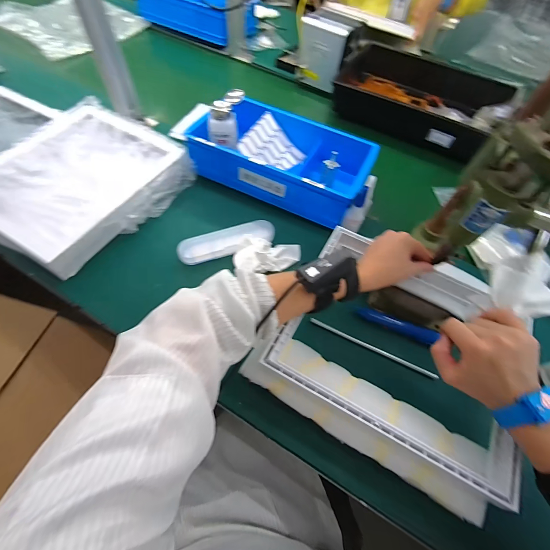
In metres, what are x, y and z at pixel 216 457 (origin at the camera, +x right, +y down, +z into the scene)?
(-0.096, 0.302, 0.477)

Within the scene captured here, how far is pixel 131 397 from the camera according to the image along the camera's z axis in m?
0.236

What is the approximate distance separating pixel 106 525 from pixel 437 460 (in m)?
0.340

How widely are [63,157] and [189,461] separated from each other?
2.009 ft

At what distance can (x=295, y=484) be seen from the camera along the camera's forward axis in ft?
1.617

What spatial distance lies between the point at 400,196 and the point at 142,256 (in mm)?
793

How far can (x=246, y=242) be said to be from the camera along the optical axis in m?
0.515

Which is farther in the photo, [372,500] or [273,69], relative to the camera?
[273,69]

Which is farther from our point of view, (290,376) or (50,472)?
(290,376)

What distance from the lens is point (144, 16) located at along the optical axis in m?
0.943

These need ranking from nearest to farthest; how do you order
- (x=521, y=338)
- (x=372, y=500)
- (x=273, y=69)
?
(x=521, y=338)
(x=372, y=500)
(x=273, y=69)

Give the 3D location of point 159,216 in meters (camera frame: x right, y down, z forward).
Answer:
(-0.228, -0.116, 0.573)

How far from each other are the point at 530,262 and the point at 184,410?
42.2 cm

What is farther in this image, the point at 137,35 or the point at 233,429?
the point at 137,35

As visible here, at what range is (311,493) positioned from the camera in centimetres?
49.1

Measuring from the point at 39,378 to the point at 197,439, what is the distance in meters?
0.485

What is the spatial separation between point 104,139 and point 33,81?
18.55 inches

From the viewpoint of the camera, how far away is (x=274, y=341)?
1.316ft

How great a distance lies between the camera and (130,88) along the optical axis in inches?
25.55

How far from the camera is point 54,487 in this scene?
0.578 ft

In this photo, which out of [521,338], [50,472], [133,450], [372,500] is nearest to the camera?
[50,472]

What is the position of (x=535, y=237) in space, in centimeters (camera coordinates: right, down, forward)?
(32.2, -4.7, 35.8)

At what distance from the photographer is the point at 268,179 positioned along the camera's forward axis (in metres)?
0.551
